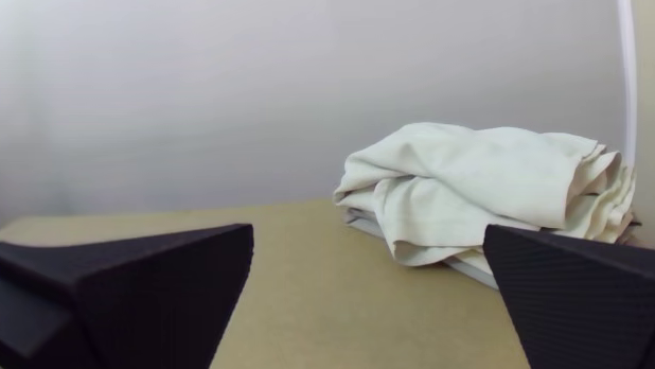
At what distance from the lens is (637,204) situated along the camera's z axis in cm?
58.2

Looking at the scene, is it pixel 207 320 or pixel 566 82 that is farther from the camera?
pixel 566 82

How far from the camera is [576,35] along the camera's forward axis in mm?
525

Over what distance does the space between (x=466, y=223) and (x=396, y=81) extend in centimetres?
36.9

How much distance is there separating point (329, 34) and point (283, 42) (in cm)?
8.1

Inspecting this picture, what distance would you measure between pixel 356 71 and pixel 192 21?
322 mm

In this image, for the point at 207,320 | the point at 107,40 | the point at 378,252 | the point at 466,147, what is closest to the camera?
the point at 207,320

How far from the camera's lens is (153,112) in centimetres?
66.2

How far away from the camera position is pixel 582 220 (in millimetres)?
229

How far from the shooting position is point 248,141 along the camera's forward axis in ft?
2.166

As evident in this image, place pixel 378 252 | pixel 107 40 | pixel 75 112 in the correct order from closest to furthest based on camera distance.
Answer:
pixel 378 252, pixel 107 40, pixel 75 112

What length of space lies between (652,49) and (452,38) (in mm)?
436

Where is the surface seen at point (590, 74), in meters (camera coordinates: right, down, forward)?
(0.507, -0.202, 0.546)

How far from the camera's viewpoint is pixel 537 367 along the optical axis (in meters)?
0.070

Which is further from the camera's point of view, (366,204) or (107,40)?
(107,40)

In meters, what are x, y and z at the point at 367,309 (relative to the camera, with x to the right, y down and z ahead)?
(0.032, 0.110, 0.307)

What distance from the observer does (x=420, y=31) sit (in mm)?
563

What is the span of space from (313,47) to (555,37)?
450 millimetres

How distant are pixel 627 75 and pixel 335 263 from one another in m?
0.684

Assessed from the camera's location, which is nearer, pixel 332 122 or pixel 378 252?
pixel 378 252

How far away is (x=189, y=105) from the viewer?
649mm

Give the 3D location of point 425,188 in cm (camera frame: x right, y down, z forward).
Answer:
(9.4, 0.4, 34.4)

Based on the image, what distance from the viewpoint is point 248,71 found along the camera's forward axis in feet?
2.022
